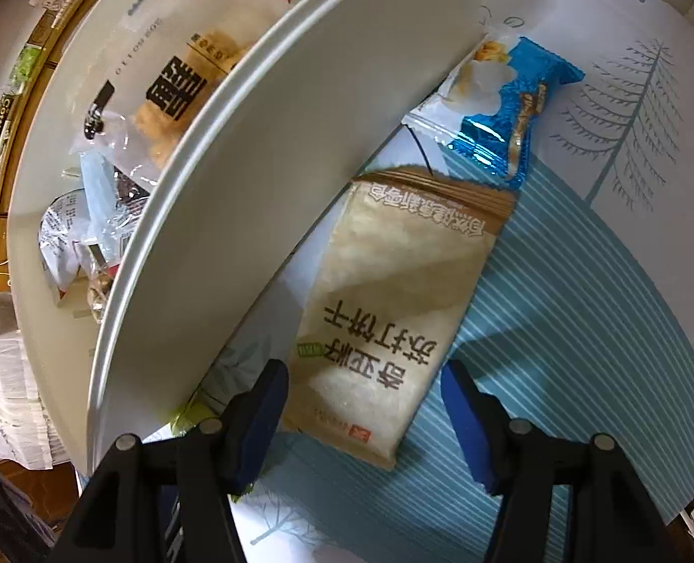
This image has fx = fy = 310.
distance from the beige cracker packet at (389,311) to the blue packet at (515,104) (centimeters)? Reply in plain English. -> The distance of the beige cracker packet at (389,311) from the blue packet at (515,104) is about 9.4 centimetres.
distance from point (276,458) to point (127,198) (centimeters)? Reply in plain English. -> The distance of point (276,458) from point (127,198) is about 16.9 centimetres.
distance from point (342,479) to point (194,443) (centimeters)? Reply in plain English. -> The distance of point (342,479) from point (194,443) is about 10.0 centimetres.
